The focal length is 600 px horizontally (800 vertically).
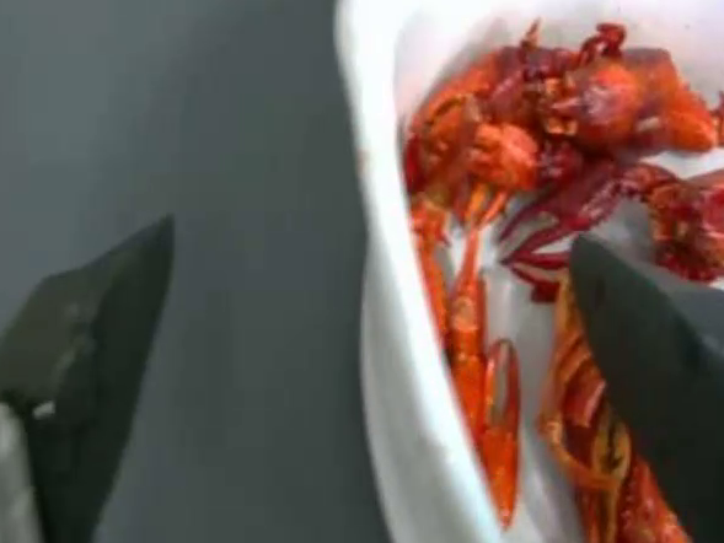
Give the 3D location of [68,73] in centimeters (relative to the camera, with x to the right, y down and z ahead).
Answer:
(-10.1, -5.1, 19.8)

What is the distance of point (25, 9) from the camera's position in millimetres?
202

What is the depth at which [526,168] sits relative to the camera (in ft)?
0.586

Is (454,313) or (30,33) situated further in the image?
(30,33)

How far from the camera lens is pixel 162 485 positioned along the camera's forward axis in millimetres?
163

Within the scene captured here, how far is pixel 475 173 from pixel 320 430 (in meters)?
0.073

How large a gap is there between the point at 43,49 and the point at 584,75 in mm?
179

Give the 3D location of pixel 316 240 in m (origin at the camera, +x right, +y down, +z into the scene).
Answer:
(-0.016, -0.008, 0.199)

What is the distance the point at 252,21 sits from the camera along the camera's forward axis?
0.224 m

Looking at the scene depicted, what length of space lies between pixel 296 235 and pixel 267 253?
11 millimetres

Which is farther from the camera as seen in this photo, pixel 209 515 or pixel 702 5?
pixel 702 5

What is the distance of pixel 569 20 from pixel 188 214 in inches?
5.34

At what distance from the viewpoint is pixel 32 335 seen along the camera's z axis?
93 millimetres

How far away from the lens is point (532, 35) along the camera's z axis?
0.195 metres

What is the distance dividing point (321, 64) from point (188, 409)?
4.31 inches

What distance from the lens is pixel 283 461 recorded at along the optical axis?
174 mm

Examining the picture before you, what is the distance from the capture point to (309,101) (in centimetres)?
21.7

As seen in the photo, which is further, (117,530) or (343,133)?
(343,133)

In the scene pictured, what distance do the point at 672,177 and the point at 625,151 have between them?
15mm

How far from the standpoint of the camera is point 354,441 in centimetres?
18.1

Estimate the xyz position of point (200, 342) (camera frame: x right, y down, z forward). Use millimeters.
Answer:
(-49, 16, 179)
